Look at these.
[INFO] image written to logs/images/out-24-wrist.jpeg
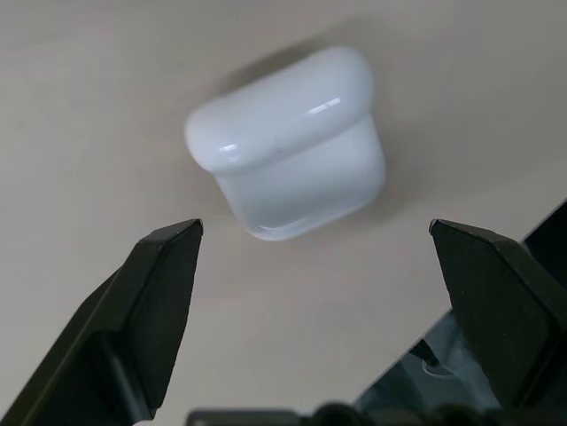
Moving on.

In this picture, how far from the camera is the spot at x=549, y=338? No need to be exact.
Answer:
approximately 0.06 metres
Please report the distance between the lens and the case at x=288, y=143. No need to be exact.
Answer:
approximately 0.10 metres
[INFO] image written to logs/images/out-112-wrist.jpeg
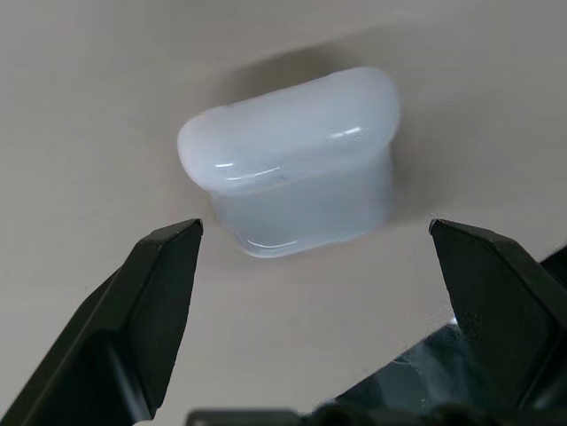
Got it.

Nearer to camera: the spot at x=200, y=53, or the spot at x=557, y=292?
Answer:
the spot at x=557, y=292
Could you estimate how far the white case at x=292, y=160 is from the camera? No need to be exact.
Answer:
approximately 0.08 metres
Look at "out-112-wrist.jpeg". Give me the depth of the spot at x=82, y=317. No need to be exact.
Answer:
approximately 0.06 metres
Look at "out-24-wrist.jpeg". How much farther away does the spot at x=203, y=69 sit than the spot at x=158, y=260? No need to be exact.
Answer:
approximately 0.02 metres
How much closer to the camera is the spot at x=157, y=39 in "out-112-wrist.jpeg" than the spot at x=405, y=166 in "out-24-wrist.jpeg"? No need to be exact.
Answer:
0.03 metres
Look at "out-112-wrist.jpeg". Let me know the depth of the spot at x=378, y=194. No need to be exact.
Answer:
approximately 0.10 metres
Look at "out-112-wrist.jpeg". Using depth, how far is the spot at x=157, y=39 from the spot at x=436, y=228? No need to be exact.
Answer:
approximately 0.09 metres
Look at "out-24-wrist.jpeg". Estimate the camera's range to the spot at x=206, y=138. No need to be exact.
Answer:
approximately 0.09 metres
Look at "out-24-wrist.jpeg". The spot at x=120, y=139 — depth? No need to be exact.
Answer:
approximately 0.10 metres
